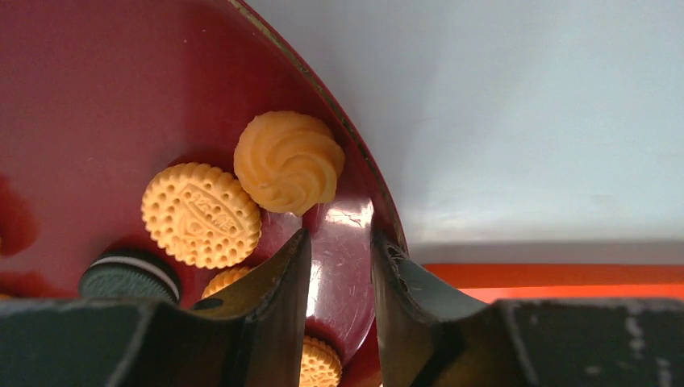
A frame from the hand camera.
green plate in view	false
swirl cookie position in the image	(x=289, y=160)
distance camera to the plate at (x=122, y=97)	12.1 centimeters
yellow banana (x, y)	not in this picture
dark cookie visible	true
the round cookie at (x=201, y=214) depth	13.0 centimeters
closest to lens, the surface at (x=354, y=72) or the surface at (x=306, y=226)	the surface at (x=354, y=72)
